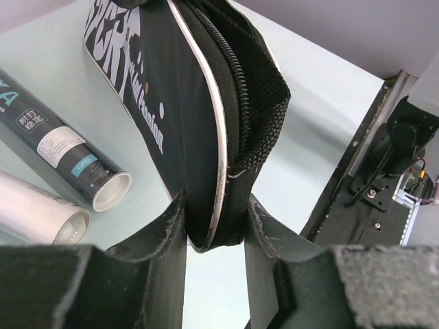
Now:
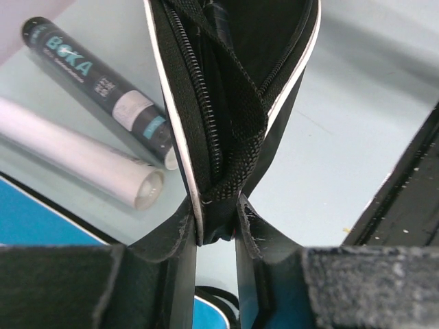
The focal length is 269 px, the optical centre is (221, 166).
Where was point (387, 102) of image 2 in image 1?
[302, 158]
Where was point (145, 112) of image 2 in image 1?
[76, 149]
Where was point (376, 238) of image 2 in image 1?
hidden
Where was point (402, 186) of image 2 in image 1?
[317, 231]
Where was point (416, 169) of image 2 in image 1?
[327, 216]
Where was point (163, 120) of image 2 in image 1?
[95, 158]
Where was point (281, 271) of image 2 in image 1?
on the gripper
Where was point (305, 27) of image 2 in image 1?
moved
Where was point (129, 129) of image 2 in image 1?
[54, 165]
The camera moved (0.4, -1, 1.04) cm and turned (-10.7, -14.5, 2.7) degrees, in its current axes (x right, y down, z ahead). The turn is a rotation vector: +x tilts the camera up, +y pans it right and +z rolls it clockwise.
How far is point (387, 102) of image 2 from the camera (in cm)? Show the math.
In image 1: (302, 158)
Lens distortion: small
Corrected for the turn = (302, 158) rotated by (10.7, 14.5, -2.7) degrees = (386, 96)
Disparity in y = 96 - 102 = -6 px, too small to triangulate
Estimated depth: about 41.6 cm
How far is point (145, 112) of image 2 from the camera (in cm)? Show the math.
In image 1: (76, 149)
Lens distortion: small
Corrected for the turn = (76, 149) rotated by (10.7, 14.5, -2.7) degrees = (151, 106)
Disparity in x = 151 - 145 = 6 px, too small to triangulate
Estimated depth: about 38.7 cm
